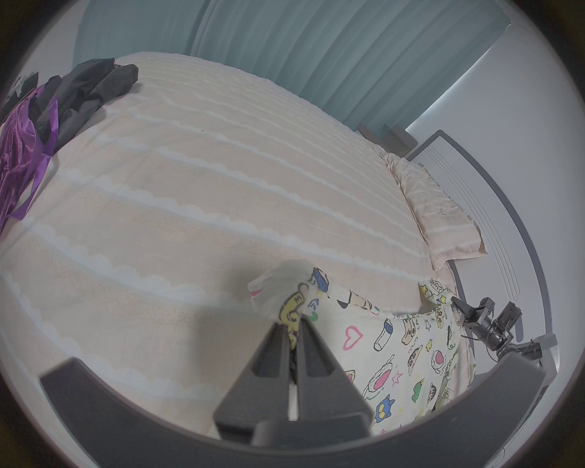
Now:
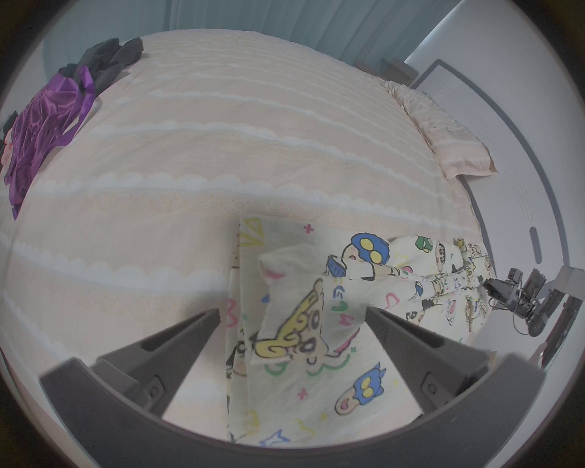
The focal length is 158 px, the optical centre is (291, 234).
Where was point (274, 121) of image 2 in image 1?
[235, 273]
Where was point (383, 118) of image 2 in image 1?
[379, 213]
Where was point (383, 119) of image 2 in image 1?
[379, 216]
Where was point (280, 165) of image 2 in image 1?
[230, 365]
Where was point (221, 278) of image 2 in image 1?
moved
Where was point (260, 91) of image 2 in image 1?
[232, 198]
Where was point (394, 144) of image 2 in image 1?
[387, 257]
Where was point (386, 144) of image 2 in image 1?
[378, 263]
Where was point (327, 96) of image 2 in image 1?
[321, 196]
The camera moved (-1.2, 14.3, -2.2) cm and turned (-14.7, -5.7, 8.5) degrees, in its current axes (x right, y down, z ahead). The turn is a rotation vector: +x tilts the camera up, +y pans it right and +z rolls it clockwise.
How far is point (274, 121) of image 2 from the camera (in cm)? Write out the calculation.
Same point in image 1: (235, 273)
Lens distortion: too large to triangulate
Depth by eye ≈ 16.7 cm
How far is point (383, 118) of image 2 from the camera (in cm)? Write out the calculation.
Same point in image 1: (379, 213)
Lens distortion: too large to triangulate
Depth by eye ≈ 33.0 cm
